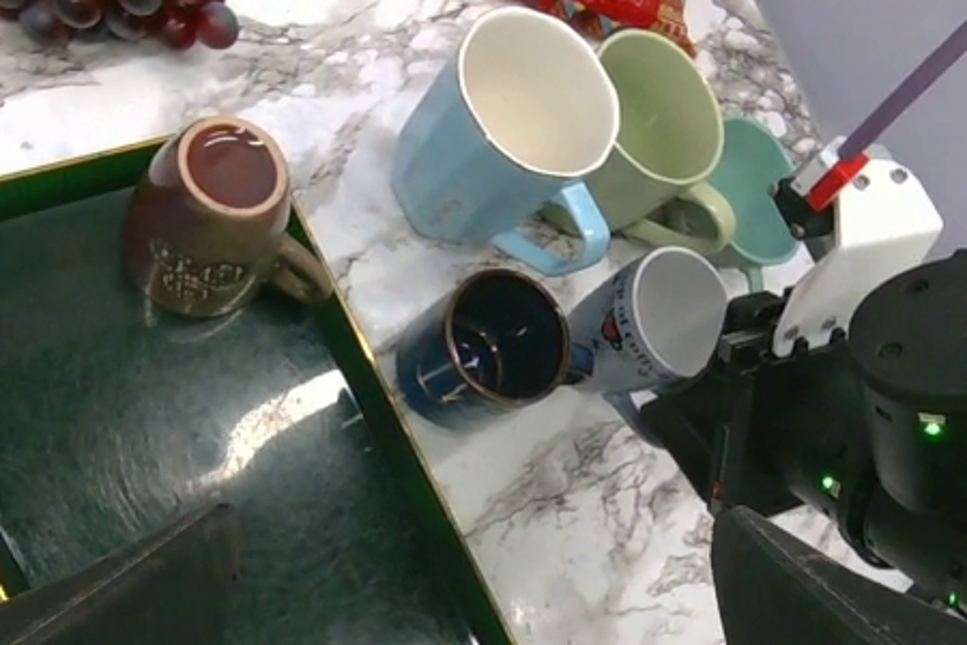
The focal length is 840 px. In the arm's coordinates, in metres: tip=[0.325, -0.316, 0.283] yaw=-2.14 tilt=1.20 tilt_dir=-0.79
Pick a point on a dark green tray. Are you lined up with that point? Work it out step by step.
Dark green tray: pixel (74, 540)
Going straight down, the gripper lands at: (209, 603)
Gap right in the image ≈ -0.057 m
Gap up in the image ≈ 0.024 m
Image right, in the arm's axes = (cos(yaw), sin(yaw)) = (cos(-2.14), sin(-2.14)) = (-0.539, -0.842)
Image up, in the arm's axes = (-sin(yaw), cos(yaw)) = (0.842, -0.539)
Move = gap right × image right + gap up × image up = -0.057 × (-0.539, -0.842) + 0.024 × (0.842, -0.539) = (0.051, 0.035) m
New position = tip + move = (0.325, -0.316) + (0.051, 0.035) = (0.376, -0.281) m
Distance to move = √(0.051² + 0.035²) = 0.062 m
Lined up (within 0.02 m)? 0.062 ≥ 0.02, so no
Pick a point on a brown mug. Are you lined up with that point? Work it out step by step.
Brown mug: pixel (213, 218)
Going straight down, the gripper lands at: (209, 603)
Gap right in the image ≈ -0.026 m
Gap up in the image ≈ 0.138 m
Image right, in the arm's axes = (cos(yaw), sin(yaw)) = (cos(-2.14), sin(-2.14)) = (-0.539, -0.842)
Image up, in the arm's axes = (-sin(yaw), cos(yaw)) = (0.842, -0.539)
Move = gap right × image right + gap up × image up = -0.026 × (-0.539, -0.842) + 0.138 × (0.842, -0.539) = (0.130, -0.052) m
New position = tip + move = (0.325, -0.316) + (0.130, -0.052) = (0.455, -0.368) m
Distance to move = √(0.130² + (-0.052)²) = 0.140 m
Lined up (within 0.02 m)? 0.140 ≥ 0.02, so no
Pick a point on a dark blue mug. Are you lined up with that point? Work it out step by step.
Dark blue mug: pixel (493, 336)
Going straight down, the gripper lands at: (209, 603)
Gap right in the image ≈ 0.118 m
Gap up in the image ≈ 0.133 m
Image right, in the arm's axes = (cos(yaw), sin(yaw)) = (cos(-2.14), sin(-2.14)) = (-0.539, -0.842)
Image up, in the arm's axes = (-sin(yaw), cos(yaw)) = (0.842, -0.539)
Move = gap right × image right + gap up × image up = 0.118 × (-0.539, -0.842) + 0.133 × (0.842, -0.539) = (0.048, -0.171) m
New position = tip + move = (0.325, -0.316) + (0.048, -0.171) = (0.373, -0.487) m
Distance to move = √(0.048² + (-0.171)²) = 0.178 m
Lined up (within 0.02 m)? 0.178 ≥ 0.02, so no
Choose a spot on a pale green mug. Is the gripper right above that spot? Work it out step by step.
Pale green mug: pixel (665, 110)
Going straight down, the gripper lands at: (209, 603)
Gap right in the image ≈ 0.213 m
Gap up in the image ≈ 0.278 m
Image right, in the arm's axes = (cos(yaw), sin(yaw)) = (cos(-2.14), sin(-2.14)) = (-0.539, -0.842)
Image up, in the arm's axes = (-sin(yaw), cos(yaw)) = (0.842, -0.539)
Move = gap right × image right + gap up × image up = 0.213 × (-0.539, -0.842) + 0.278 × (0.842, -0.539) = (0.119, -0.329) m
New position = tip + move = (0.325, -0.316) + (0.119, -0.329) = (0.444, -0.645) m
Distance to move = √(0.119² + (-0.329)²) = 0.350 m
Lined up (within 0.02 m)? 0.350 ≥ 0.02, so no
